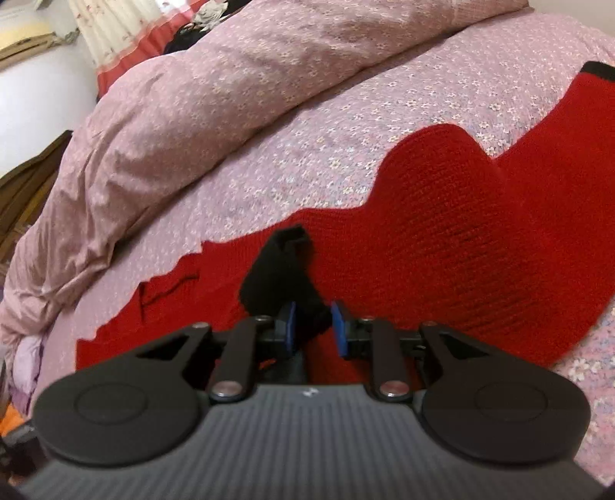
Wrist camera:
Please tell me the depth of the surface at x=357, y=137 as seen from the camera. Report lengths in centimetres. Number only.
28.7
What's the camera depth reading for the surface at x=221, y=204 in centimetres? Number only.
35.9
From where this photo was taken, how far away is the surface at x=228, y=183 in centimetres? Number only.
37.9
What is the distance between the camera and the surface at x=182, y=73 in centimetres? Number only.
39.2
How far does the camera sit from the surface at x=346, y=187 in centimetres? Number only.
25.1
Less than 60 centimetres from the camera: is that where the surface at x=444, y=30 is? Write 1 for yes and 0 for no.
1
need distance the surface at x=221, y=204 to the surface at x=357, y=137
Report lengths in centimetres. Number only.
19.2
